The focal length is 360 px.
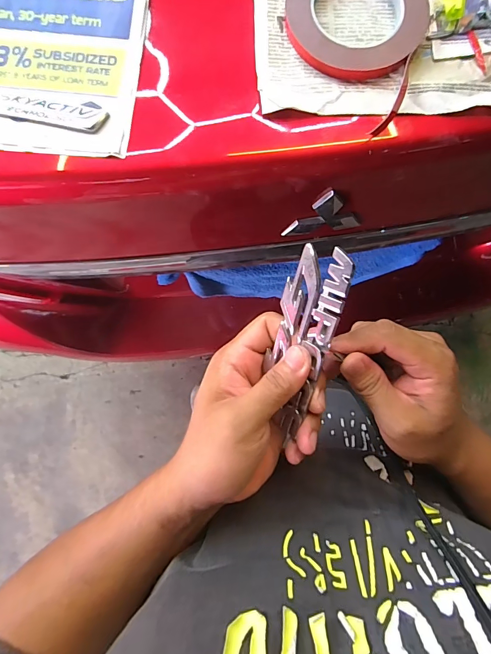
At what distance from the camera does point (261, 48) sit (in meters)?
0.295

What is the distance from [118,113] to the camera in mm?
302

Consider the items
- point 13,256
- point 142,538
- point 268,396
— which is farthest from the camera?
point 13,256

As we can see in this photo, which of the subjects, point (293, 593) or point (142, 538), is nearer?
point (293, 593)

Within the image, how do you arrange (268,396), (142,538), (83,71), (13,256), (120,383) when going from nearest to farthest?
(268,396)
(142,538)
(83,71)
(13,256)
(120,383)

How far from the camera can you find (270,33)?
0.970 feet

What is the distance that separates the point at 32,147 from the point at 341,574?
0.402 metres

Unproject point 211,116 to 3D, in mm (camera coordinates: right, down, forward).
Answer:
(-29, -188, 302)

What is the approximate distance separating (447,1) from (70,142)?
35.3 centimetres

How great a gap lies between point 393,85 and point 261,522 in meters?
0.378

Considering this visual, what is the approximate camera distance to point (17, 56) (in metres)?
0.311

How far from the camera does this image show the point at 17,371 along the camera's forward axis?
149.5 cm

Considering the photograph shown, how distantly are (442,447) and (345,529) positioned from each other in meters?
0.091

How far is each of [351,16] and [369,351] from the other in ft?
0.993

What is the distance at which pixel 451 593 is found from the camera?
0.219 m

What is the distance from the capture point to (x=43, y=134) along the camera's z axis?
1.005 feet

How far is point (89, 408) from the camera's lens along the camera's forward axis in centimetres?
145.1

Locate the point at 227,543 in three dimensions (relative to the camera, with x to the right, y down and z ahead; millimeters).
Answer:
(-11, 157, 295)

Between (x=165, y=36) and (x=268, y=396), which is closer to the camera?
(x=268, y=396)

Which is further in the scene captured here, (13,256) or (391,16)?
(13,256)

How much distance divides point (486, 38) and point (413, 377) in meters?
0.312

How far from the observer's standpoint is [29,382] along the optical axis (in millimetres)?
1477

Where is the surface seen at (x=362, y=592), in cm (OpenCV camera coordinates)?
(7.3, 15.8, 23.9)
